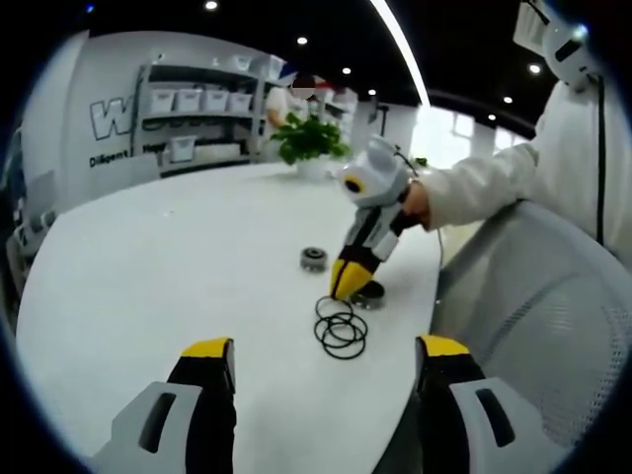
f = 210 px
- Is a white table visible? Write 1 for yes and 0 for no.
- 1
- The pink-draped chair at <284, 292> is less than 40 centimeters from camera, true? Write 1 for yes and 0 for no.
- I can't find the pink-draped chair in this picture.
